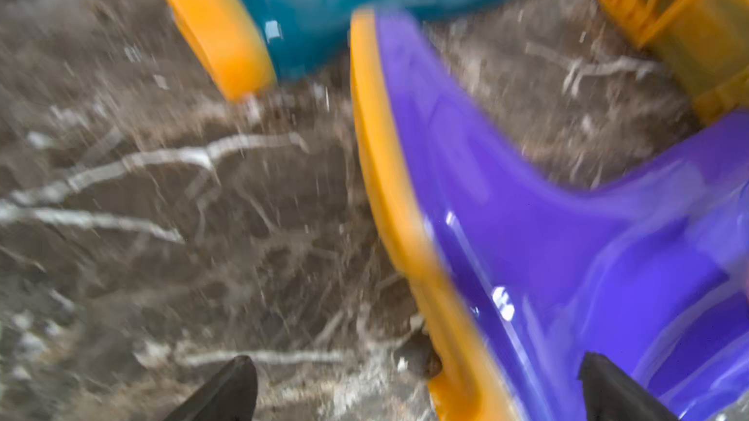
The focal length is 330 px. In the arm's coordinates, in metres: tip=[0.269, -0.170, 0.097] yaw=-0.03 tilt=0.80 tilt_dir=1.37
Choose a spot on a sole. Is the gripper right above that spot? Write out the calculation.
Sole: pixel (748, 54)
Going straight down, the gripper lands at: (386, 340)
Offset right in the image ≈ 0.238 m
Offset up in the image ≈ 0.170 m
Image right, in the arm's axes = (cos(yaw), sin(yaw)) = (cos(-0.03), sin(-0.03)) = (1.000, -0.030)
Image up, in the arm's axes = (-sin(yaw), cos(yaw)) = (0.030, 1.000)
Move = offset right × image right + offset up × image up = 0.238 × (1.000, -0.030) + 0.170 × (0.030, 1.000) = (0.243, 0.163) m
Goal = tip + move = (0.269, -0.170) + (0.243, 0.163) = (0.512, -0.007) m
Length of the move = √(0.243² + 0.163²) = 0.293 m
Lined up (within 0.02 m)? 0.293 ≥ 0.02, so no
